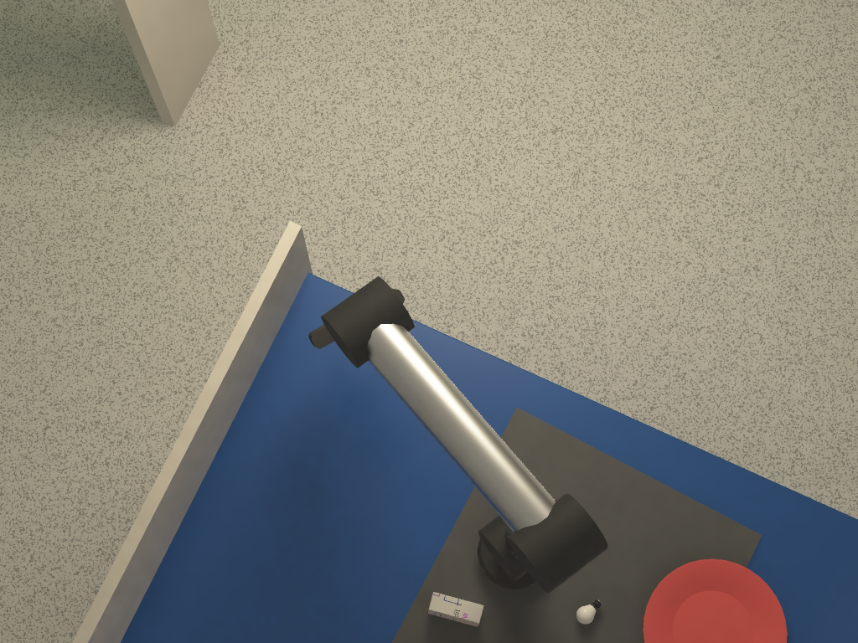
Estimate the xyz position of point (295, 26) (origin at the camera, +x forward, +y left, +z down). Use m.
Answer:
(3.315, 0.292, -0.646)

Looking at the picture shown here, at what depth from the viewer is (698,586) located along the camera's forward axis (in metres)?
2.352

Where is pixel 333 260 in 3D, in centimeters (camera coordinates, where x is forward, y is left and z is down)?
(317.4, 20.1, -12.7)

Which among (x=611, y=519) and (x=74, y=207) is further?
(x=74, y=207)

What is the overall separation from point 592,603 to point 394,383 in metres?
0.551

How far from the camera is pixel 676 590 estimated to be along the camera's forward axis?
2346 mm

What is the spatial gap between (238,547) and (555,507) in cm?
64.8

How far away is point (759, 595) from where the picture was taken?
7.686 ft

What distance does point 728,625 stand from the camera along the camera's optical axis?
2.340 metres

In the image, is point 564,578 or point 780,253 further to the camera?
point 780,253

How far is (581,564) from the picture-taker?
192.1 cm

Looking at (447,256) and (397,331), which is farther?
(447,256)

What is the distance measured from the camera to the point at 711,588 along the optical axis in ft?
7.722

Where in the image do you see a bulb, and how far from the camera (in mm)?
(587, 612), 2321 mm

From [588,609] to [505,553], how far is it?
0.873 ft

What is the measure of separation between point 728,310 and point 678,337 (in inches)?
4.83

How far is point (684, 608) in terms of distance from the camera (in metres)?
2.346

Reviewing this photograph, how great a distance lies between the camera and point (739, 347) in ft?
10.275
